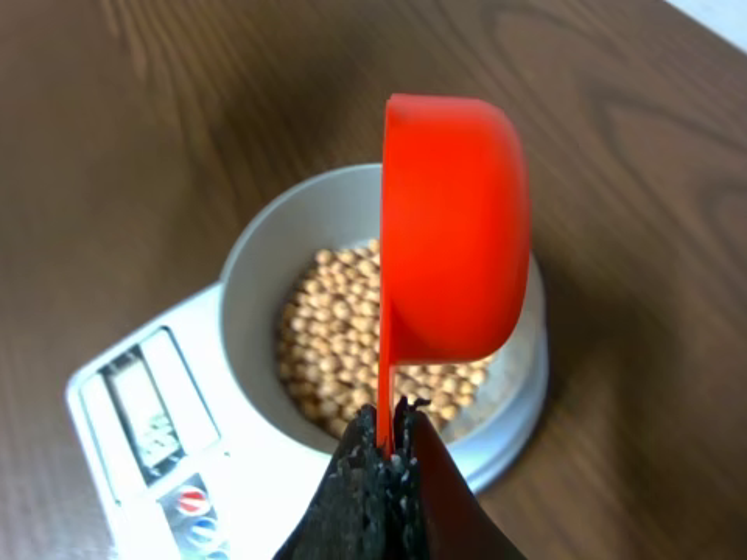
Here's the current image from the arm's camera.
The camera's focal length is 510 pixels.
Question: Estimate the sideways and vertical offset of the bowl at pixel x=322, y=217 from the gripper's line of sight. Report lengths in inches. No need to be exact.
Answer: 1 inch left, then 0 inches up.

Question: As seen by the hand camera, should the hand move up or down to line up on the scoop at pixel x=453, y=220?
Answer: Up.

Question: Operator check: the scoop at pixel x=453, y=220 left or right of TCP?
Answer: Right.

